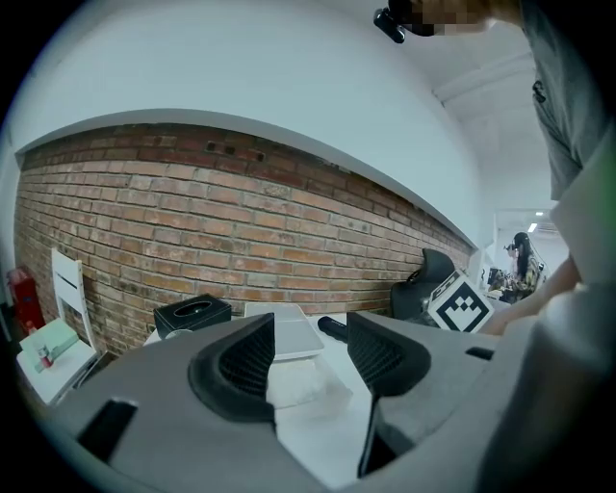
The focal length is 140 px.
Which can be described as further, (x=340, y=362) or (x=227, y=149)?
(x=227, y=149)

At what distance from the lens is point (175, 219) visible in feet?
1.293

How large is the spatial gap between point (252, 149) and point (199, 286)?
1.778 feet

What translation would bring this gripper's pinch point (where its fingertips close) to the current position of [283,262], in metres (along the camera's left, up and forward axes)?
(0.113, -0.017, 0.443)

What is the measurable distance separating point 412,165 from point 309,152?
538 millimetres

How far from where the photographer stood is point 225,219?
462mm

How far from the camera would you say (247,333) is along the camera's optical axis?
0.065 metres

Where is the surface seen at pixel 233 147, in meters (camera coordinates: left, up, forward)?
(0.283, 0.355, 0.439)

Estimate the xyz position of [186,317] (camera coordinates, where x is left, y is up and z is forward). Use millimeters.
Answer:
(320, -189, 283)

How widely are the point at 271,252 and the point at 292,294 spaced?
0.193 meters

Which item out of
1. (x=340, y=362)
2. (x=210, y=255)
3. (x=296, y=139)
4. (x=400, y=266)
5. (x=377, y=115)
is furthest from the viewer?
(x=400, y=266)

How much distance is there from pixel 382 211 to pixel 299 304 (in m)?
0.627

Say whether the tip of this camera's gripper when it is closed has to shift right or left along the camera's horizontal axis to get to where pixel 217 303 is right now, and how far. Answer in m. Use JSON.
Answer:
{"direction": "left", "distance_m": 0.305}

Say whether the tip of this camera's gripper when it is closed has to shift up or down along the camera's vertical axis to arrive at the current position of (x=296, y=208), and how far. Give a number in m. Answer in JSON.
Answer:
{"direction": "up", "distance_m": 0.193}

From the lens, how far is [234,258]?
0.485m

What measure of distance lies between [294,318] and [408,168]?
824 millimetres

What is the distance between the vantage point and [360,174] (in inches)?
23.38

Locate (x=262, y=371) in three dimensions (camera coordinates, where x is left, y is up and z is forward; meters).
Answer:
(0.031, -0.081, 0.072)

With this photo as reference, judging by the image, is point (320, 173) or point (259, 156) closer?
point (259, 156)

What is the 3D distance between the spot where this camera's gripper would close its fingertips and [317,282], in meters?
0.518

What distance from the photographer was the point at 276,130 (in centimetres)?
38.2

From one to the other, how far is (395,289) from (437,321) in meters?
0.505

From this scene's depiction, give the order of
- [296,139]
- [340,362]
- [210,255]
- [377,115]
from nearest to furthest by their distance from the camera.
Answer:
[340,362] < [296,139] < [210,255] < [377,115]

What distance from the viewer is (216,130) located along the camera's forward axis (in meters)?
0.402

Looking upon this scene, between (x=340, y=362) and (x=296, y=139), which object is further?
(x=296, y=139)

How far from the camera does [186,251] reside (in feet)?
1.370

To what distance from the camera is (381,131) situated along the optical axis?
50.5cm
